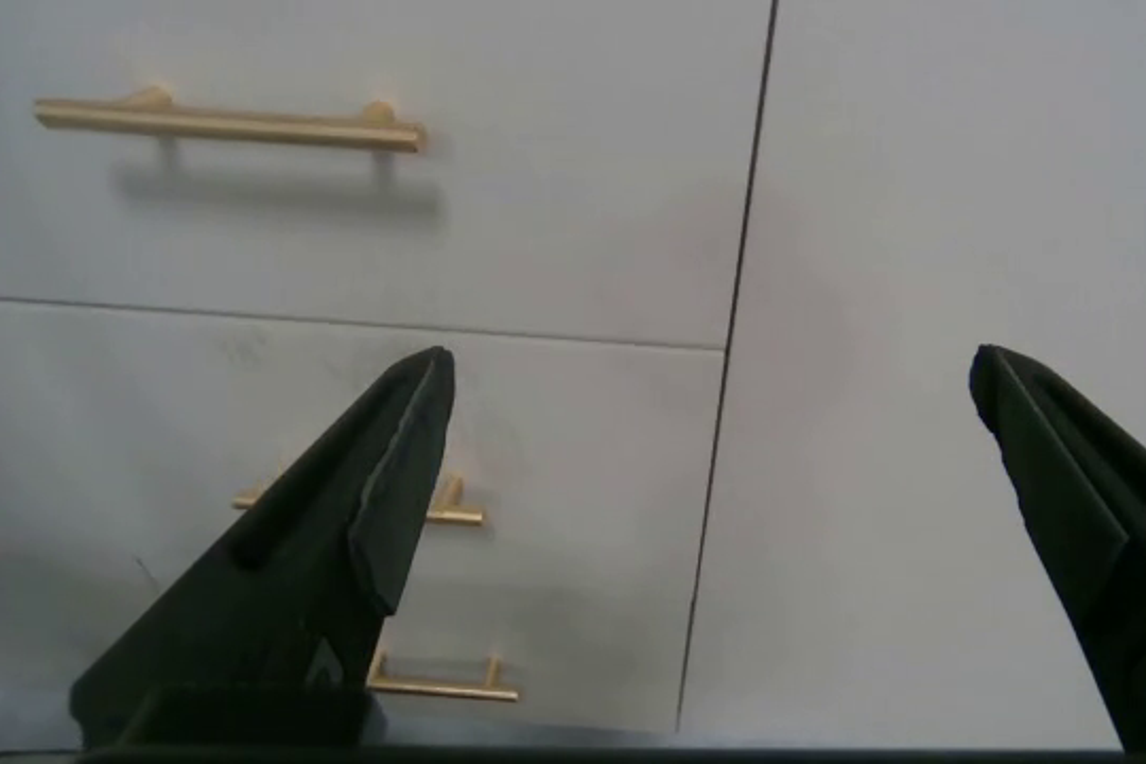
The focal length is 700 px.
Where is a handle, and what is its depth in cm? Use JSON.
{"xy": [143, 115], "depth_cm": 24.9}
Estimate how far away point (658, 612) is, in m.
0.52
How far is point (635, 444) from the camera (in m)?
0.40
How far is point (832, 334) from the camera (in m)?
0.34
